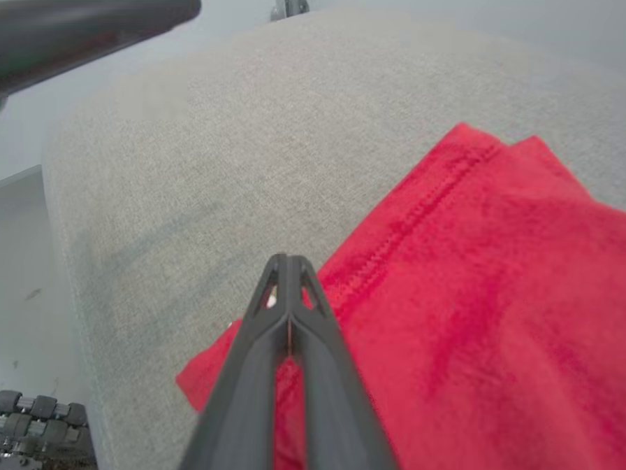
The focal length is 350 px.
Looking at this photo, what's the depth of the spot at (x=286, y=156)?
24.0 cm
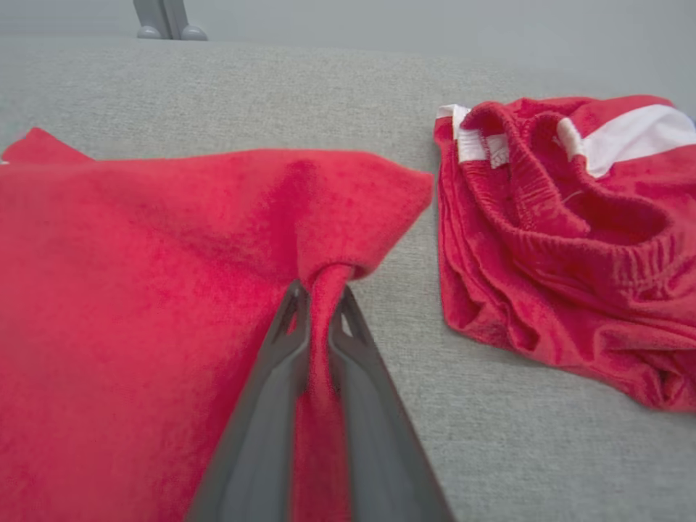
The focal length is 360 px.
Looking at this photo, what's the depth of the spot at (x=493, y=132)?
20.1 cm
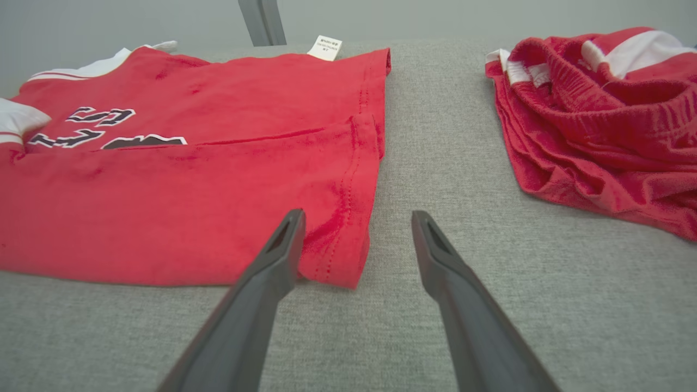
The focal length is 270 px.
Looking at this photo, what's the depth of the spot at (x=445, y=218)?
15.1 cm
